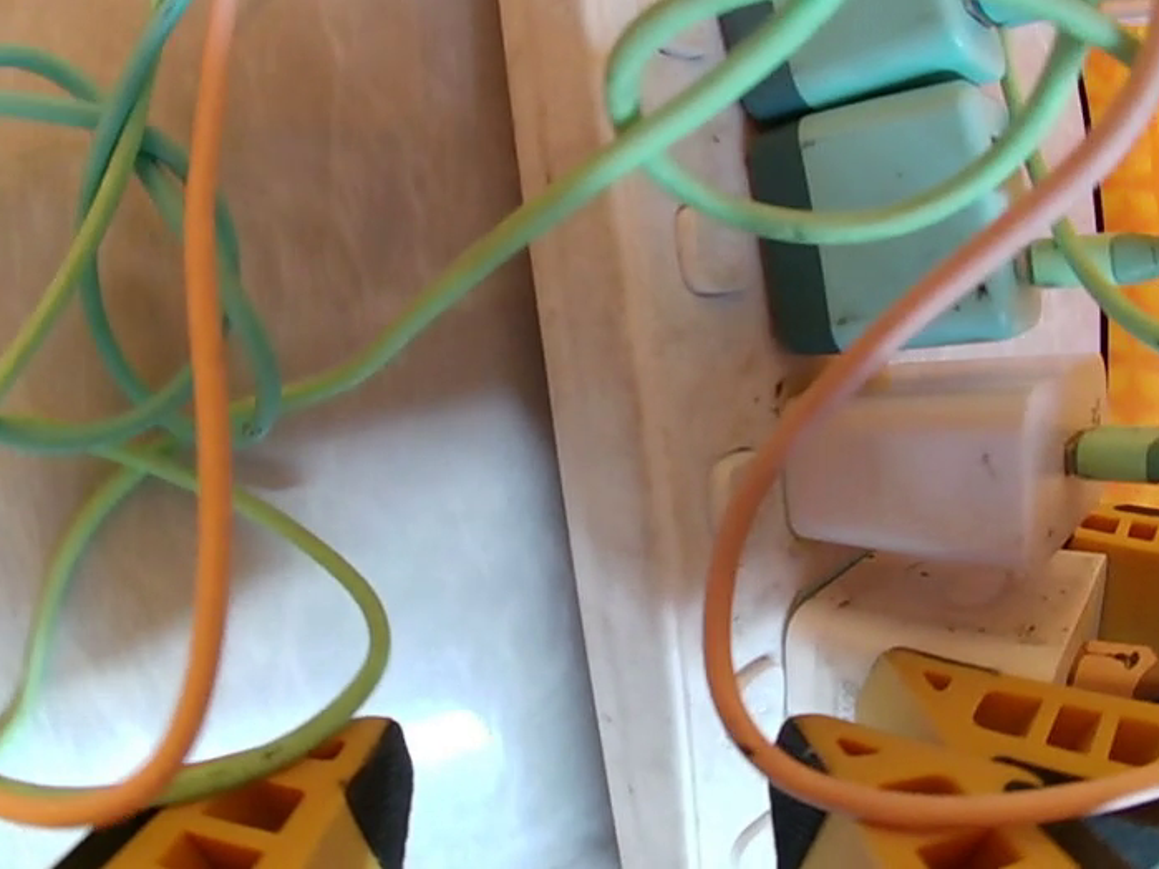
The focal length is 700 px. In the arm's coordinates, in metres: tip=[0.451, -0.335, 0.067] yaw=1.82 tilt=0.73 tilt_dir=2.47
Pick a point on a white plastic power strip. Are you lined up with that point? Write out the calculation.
White plastic power strip: pixel (667, 370)
Where the gripper would land if it went straight down: (438, 621)
Offset right in the image ≈ 0.023 m
Offset up in the image ≈ 0.051 m
Image right, in the arm's axes = (cos(yaw), sin(yaw)) = (cos(1.82), sin(1.82)) = (-0.247, 0.969)
Image up, in the arm's axes = (-sin(yaw), cos(yaw)) = (-0.969, -0.247)
Move = offset right × image right + offset up × image up = 0.023 × (-0.247, 0.969) + 0.051 × (-0.969, -0.247) = (-0.055, 0.010) m
New position = tip + move = (0.451, -0.335) + (-0.055, 0.010) = (0.396, -0.325) m
Length of the move = √((-0.055)² + 0.010²) = 0.056 m
Lined up (within 0.02 m)? 0.056 ≥ 0.02, so no
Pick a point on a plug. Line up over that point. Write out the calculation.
Plug: pixel (866, 156)
Where the gripper would land if it went straight down: (438, 621)
Offset right in the image ≈ 0.045 m
Offset up in the image ≈ 0.086 m
Image right, in the arm's axes = (cos(yaw), sin(yaw)) = (cos(1.82), sin(1.82)) = (-0.247, 0.969)
Image up, in the arm's axes = (-sin(yaw), cos(yaw)) = (-0.969, -0.247)
Move = offset right × image right + offset up × image up = 0.045 × (-0.247, 0.969) + 0.086 × (-0.969, -0.247) = (-0.094, 0.022) m
New position = tip + move = (0.451, -0.335) + (-0.094, 0.022) = (0.357, -0.313) m
Length of the move = √((-0.094)² + 0.022²) = 0.097 m
Lined up before the move (within 0.02 m)? 0.097 ≥ 0.02, so no
